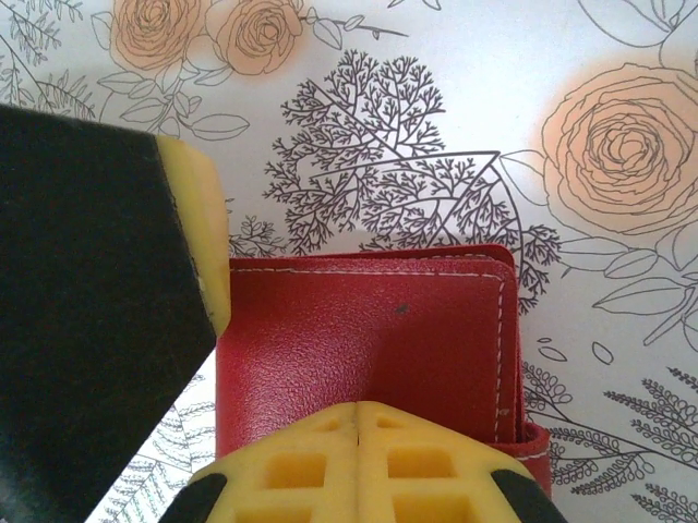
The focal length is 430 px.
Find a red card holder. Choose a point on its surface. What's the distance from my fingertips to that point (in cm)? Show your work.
Where the fingertips would meet: at (357, 423), depth ≈ 9.3 cm
Red card holder: at (410, 331), depth ≈ 9.3 cm
Forward = object depth - fingertip depth = 9.3 - 9.3 = 0.0 cm
Right of the fingertips ≈ 1.2 cm
Down from the fingertips ≈ -2.0 cm
Straight-line distance = √(forward² + right² + down²) = √(0.0² + 1.2² + (-2.0)²) = 2.3 cm
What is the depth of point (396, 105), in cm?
11.3
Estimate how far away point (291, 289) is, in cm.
9.9
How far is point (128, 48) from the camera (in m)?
0.143
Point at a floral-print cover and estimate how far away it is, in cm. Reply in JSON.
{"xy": [362, 124], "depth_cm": 11.6}
